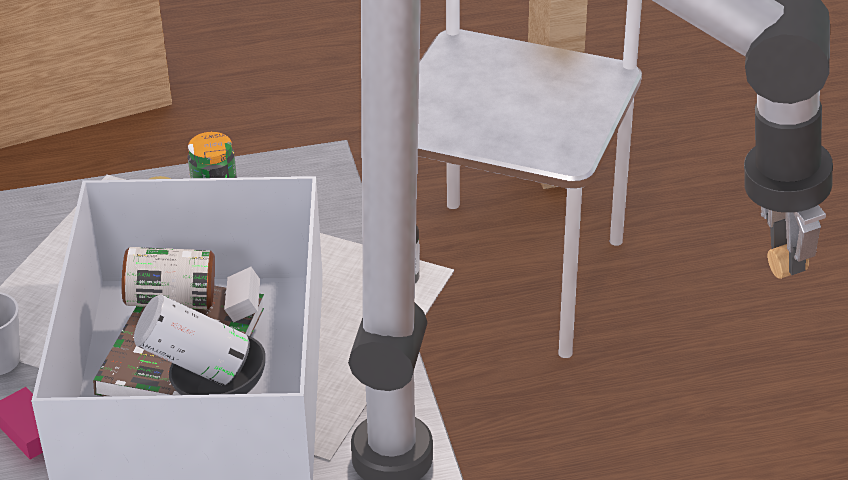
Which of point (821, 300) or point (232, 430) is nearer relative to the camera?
point (232, 430)

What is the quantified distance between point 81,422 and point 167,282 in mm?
261

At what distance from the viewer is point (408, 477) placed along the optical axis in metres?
1.986

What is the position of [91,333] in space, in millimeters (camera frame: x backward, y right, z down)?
(-2196, -431, 121)

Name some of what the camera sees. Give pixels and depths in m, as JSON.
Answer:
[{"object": "can", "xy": [191, 340], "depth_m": 1.957}]

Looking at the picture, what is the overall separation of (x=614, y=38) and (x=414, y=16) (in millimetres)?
2796

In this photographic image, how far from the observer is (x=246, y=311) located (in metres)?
2.119

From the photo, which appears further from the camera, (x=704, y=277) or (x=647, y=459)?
(x=704, y=277)

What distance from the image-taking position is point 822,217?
1.623m

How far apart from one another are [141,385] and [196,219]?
0.283m

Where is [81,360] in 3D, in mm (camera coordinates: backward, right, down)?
(-2128, -430, 151)

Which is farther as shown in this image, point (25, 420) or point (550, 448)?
point (550, 448)

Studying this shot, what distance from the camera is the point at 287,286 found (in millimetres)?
2269

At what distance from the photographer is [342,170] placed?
8.123 ft

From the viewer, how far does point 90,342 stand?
218.8 centimetres

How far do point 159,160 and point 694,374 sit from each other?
1.373 meters

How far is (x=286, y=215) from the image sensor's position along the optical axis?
221.5cm

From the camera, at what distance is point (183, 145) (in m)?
4.014
